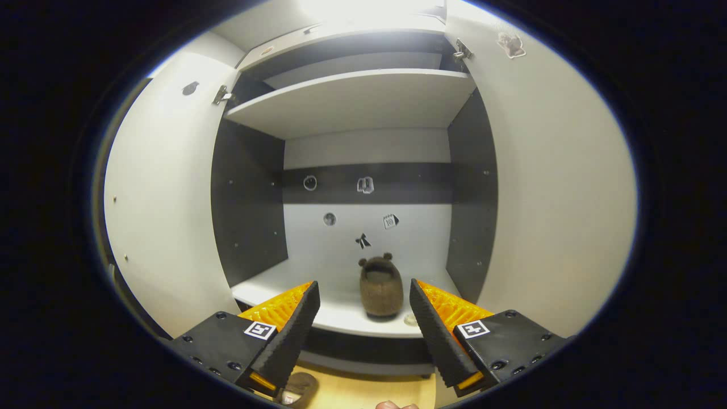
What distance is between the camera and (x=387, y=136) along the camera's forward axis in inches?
18.48

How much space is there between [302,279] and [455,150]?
0.534 metres

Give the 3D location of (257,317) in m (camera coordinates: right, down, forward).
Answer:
(-0.065, 0.075, 0.076)

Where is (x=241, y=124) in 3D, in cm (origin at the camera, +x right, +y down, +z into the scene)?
(-29.5, -22.7, 31.1)

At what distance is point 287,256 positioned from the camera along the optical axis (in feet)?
1.791

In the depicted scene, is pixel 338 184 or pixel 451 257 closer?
pixel 451 257

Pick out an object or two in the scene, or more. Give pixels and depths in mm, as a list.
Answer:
- shelf (272, 284): 361 mm

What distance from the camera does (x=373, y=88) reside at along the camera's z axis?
24.1 cm

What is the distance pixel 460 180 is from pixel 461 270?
0.228 meters

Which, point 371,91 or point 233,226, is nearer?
point 371,91

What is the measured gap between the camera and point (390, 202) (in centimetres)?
48.5

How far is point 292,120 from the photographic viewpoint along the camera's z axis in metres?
0.355

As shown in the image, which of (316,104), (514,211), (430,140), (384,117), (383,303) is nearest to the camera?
(514,211)

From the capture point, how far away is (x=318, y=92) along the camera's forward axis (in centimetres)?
24.6

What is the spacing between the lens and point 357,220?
0.503 m

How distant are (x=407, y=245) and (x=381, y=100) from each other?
0.412m

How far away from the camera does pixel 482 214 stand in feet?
0.834

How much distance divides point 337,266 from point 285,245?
18.9 centimetres
